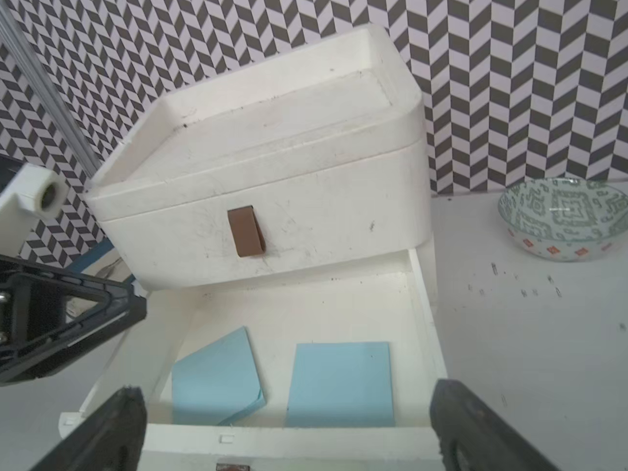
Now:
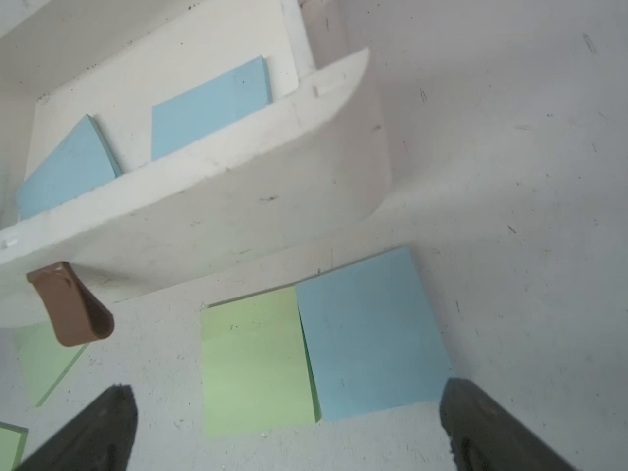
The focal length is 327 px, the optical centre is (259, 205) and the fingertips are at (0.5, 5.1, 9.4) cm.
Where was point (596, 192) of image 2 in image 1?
out of view
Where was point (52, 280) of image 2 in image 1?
out of view
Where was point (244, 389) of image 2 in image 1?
out of view
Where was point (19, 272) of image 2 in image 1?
[216, 461]
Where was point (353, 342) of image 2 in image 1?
out of view
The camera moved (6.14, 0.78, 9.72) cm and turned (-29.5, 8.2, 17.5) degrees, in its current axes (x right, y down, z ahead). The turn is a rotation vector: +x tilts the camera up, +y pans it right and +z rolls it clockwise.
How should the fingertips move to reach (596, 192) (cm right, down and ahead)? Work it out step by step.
Same point in image 1: out of view, so can't triangulate
Estimated depth ≈ 17.8 cm
Right of the camera = (x - centre x) * depth / focal length = (596 - 259) * 17.8 / 327 = 18.3 cm
Down from the camera = (y - centre y) * depth / focal length = (192 - 205) * 17.8 / 327 = -0.7 cm
From the fingertips = (right, down, depth) - fingertips = (18.3, -0.7, 17.8) - (0.5, 5.1, 9.4) = (17.8, -5.8, 8.4) cm
If I closed now, would that point be between the fingertips? no
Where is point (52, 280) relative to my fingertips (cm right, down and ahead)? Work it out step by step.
Same point in image 1: out of view, so can't triangulate
Estimated depth ≈ 11.6 cm
Right of the camera ≈ -7.4 cm
Down from the camera ≈ 2.5 cm
From the fingertips = (right, down, depth) - fingertips = (-7.4, 2.5, 11.6) - (0.5, 5.1, 9.4) = (-7.9, -2.6, 2.2) cm
If I closed now, would that point be between the fingertips? no
